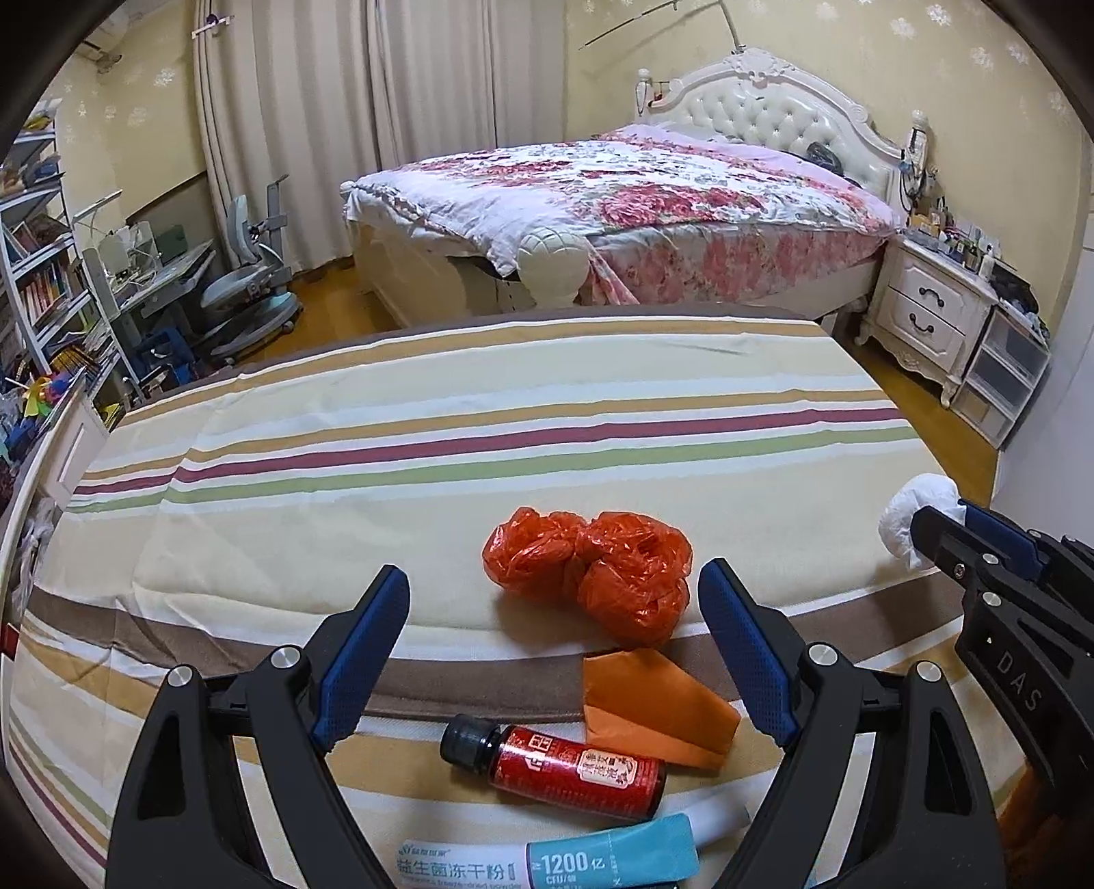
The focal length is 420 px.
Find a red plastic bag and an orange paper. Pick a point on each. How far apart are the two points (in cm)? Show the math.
Red plastic bag: at (530, 560), depth ~ 13.5 cm
Orange paper: at (643, 708), depth ~ 11.9 cm
Offset across the image ~ 6.2 cm
Depth offset = 13.5 - 11.9 = 1.6 cm
Distance = sqrt(offset across the image**2 + depth offset**2) = sqrt(6.2**2 + 1.6**2) = 6.4 cm
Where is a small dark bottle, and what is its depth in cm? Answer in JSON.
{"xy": [522, 760], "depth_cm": 10.3}
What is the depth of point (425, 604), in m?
0.16
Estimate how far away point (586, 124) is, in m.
2.44
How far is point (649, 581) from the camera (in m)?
0.12
